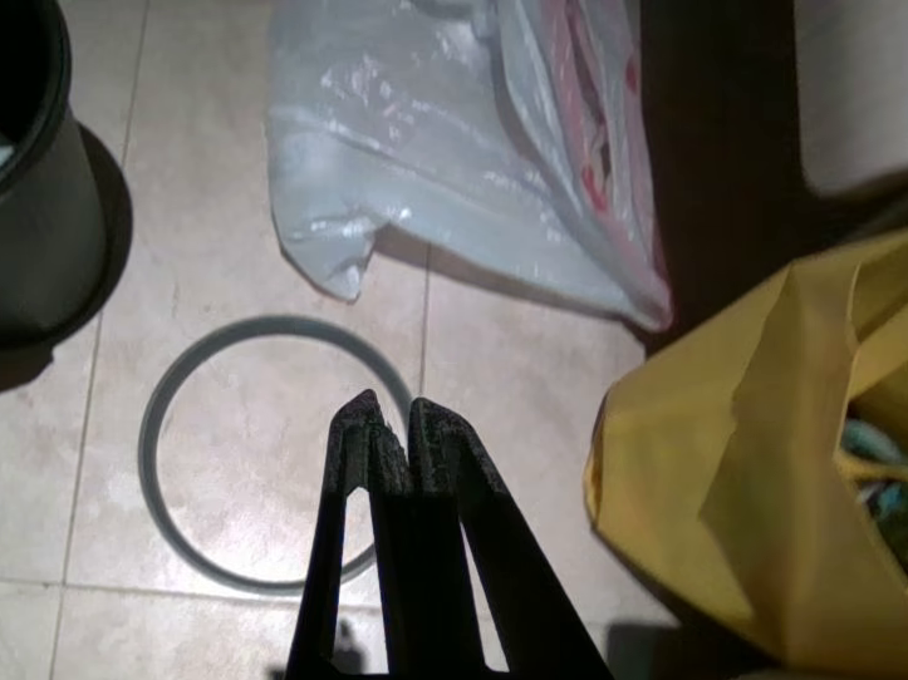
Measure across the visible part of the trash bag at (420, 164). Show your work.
Real span ~ 33.7 cm
Edge pixels: (269, 164), (648, 164)
Apparent span = 648 - 269 = 379 px
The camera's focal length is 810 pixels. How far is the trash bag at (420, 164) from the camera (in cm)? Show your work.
Distance = focal length * real span / apparent span = 810 * 33.7 / 379 = 72.0 cm
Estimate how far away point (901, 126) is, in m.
0.40
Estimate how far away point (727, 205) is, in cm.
78.4
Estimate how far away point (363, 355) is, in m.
0.74
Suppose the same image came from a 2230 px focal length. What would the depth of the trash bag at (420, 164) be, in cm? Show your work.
Distance = focal length * real span / apparent span = 2230 * 33.7 / 379 = 198.3 cm
